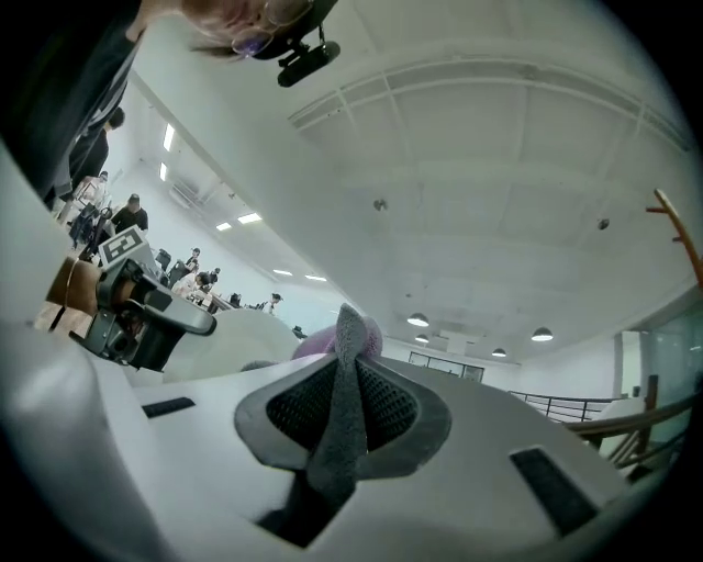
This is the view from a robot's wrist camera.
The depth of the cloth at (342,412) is 0.3 feet.
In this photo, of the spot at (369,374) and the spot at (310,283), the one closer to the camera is the spot at (369,374).
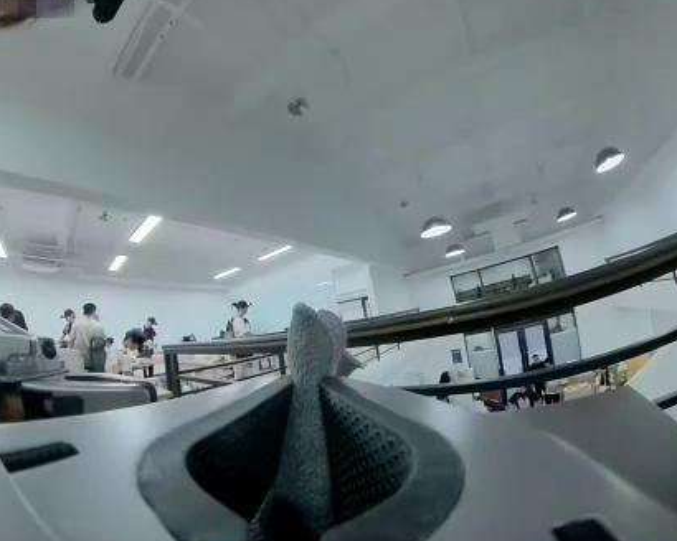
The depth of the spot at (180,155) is 6.4 feet.
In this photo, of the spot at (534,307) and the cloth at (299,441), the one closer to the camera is the cloth at (299,441).
